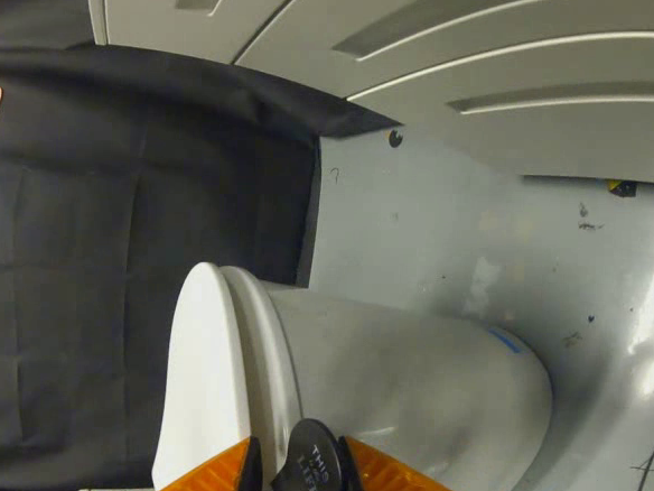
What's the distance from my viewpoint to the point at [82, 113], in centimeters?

85.7 cm

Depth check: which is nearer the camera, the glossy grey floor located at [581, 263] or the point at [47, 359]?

the glossy grey floor located at [581, 263]

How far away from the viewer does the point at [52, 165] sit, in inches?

32.4 in

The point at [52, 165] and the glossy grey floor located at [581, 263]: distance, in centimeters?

124.2 cm

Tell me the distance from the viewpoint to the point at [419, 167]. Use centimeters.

71.3 cm

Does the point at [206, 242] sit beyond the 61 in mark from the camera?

no

